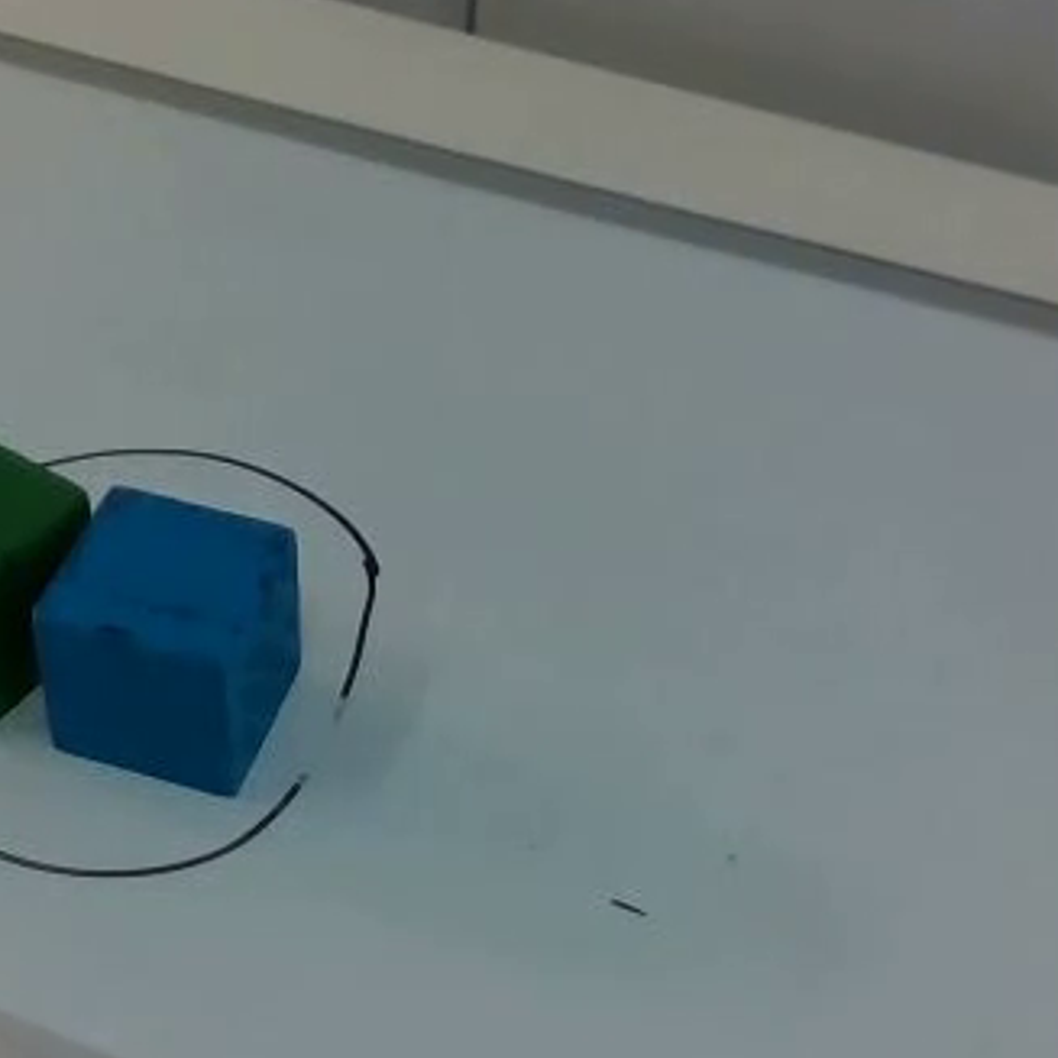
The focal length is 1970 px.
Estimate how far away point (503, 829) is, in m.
0.484
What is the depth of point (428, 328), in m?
0.616
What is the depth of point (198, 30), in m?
0.745
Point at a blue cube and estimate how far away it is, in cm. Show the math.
Pixel: (169, 619)
Opposite edges: (134, 769), (200, 506)
Size in the image = sqrt((200 - 134)^2 + (769 - 506)^2) = 271 px
Actual size ≈ 6.7 cm
Depth = focal length * actual size / size in the image = 1970 * 6.7 / 271 = 48.7 cm
